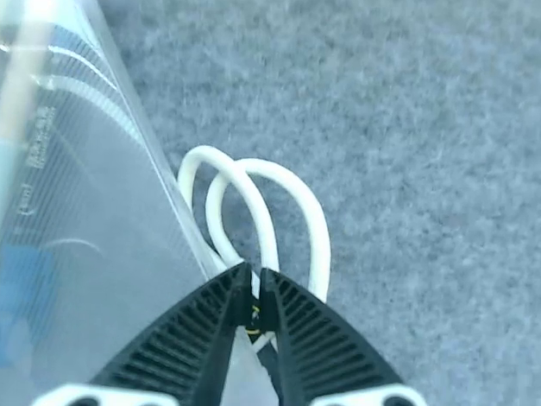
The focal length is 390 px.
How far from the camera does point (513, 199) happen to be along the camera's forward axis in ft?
0.482

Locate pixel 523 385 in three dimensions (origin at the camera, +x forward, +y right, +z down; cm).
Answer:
(13.3, 8.8, 6.3)

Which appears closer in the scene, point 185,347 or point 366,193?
point 185,347

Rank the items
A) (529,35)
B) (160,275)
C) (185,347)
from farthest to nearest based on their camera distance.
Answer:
(529,35), (160,275), (185,347)

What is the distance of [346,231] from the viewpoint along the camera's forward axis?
0.477 ft

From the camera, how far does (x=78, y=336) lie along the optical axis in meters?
0.131

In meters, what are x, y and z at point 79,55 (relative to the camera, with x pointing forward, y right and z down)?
(0.150, -0.072, -0.056)

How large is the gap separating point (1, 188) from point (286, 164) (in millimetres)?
103

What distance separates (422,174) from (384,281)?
0.044 metres

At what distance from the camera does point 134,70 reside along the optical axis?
6.32 inches

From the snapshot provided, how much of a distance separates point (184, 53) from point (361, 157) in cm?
8.4

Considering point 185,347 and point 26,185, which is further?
point 26,185

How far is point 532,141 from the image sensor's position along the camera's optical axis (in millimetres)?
152

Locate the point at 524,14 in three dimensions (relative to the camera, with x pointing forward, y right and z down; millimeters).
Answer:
(164, 109, -81)

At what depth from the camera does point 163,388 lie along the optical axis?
0.267 feet

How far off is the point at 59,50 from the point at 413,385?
178 millimetres

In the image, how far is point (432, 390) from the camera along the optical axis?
0.133 m

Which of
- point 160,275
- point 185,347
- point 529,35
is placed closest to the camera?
point 185,347

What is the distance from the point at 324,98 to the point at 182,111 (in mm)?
57

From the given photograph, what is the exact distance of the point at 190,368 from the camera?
8.7cm

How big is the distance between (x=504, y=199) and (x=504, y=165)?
0.014m

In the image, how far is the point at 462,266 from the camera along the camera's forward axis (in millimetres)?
142

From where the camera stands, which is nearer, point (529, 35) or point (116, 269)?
point (116, 269)
